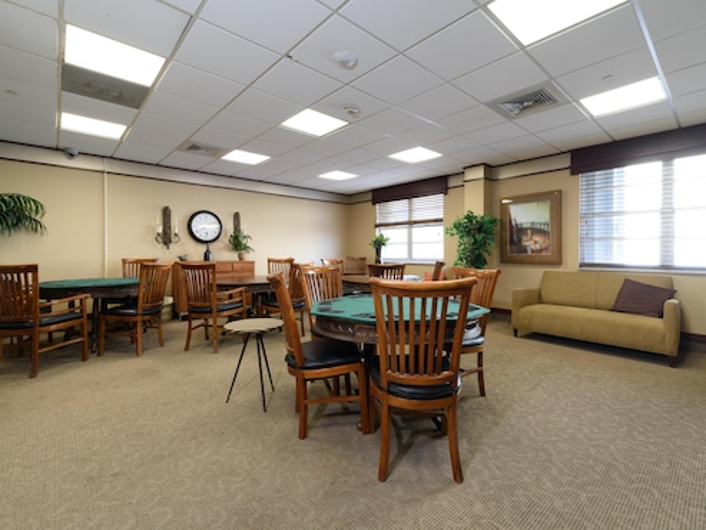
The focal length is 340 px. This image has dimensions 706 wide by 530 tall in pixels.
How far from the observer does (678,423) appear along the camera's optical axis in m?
2.26

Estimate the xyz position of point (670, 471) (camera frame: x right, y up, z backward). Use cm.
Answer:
(169, -110, -176)

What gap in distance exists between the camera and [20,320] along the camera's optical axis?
10.3 feet

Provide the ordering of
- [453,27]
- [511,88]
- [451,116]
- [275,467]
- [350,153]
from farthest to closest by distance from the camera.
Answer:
[350,153]
[451,116]
[511,88]
[453,27]
[275,467]

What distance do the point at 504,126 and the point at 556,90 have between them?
92cm

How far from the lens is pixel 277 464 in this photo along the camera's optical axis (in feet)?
6.11

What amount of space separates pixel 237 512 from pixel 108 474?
80cm

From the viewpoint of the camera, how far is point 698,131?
3.90 meters

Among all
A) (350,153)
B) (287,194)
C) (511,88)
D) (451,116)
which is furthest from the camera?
(287,194)

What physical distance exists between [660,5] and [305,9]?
2.18 metres

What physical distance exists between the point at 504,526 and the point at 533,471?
1.53 feet

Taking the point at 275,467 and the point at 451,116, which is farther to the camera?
the point at 451,116

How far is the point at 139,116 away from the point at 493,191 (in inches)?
209

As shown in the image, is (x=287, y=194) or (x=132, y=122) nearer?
(x=132, y=122)

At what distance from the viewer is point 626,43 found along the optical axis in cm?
241

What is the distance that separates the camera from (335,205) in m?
8.53

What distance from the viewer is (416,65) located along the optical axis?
275 cm

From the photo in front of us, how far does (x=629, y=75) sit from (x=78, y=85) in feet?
16.0

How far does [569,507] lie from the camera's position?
5.00 feet

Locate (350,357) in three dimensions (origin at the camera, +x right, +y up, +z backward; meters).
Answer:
(-0.01, -0.58, -2.13)

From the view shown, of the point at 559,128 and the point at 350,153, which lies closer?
the point at 559,128

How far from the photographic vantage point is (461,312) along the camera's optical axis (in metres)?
1.66

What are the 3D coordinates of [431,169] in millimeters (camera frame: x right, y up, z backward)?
(1448, 1742, -6171)
